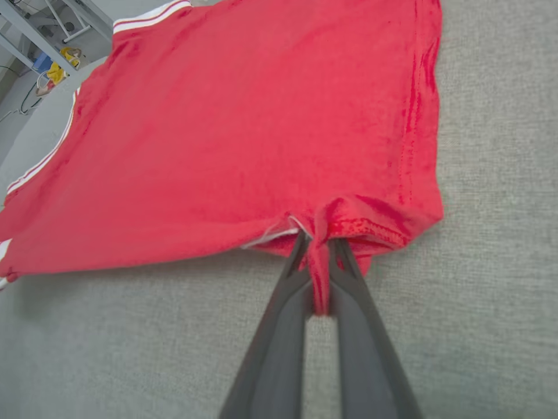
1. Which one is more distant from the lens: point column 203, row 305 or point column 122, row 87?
point column 122, row 87
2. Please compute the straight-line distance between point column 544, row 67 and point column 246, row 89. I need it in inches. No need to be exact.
~7 inches
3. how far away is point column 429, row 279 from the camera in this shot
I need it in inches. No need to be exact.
~5 inches
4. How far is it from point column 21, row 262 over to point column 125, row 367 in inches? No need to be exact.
~4 inches
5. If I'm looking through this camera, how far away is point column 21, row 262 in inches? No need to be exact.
~9 inches
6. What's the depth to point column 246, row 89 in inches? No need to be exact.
~9 inches
